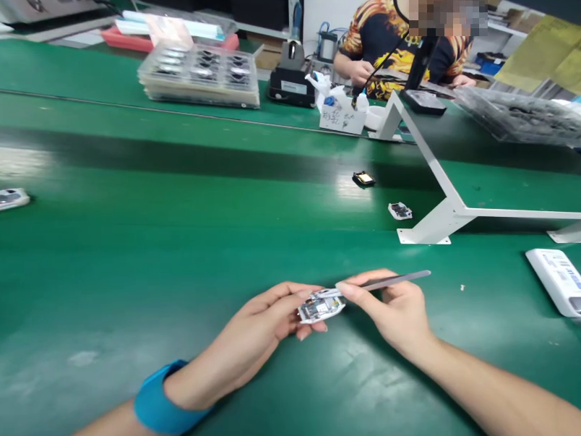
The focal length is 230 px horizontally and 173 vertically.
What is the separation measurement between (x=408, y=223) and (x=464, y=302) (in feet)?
0.61

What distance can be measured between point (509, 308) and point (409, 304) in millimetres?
228

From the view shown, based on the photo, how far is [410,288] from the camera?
0.22 meters

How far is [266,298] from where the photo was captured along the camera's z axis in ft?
0.88

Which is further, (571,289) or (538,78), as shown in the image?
(538,78)

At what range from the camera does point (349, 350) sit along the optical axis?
0.26m

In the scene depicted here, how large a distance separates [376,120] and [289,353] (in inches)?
26.87

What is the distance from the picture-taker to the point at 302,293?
26.2 cm

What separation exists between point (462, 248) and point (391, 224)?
0.14 meters

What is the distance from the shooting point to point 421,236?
33.2 centimetres

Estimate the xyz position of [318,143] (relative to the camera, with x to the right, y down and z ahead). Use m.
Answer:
(0.070, -0.250, 0.580)

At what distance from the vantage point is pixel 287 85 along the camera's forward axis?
64.5cm

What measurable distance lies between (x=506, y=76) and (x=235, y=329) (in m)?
0.75

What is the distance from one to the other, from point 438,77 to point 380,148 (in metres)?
0.65

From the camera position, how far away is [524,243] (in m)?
0.34

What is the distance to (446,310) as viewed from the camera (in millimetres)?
282

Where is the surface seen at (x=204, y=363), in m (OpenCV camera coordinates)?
(-0.065, 0.157, 0.218)

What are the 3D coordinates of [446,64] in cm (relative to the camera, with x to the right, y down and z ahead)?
(57.5, -78.5, 73.5)

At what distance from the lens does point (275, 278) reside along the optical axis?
338mm
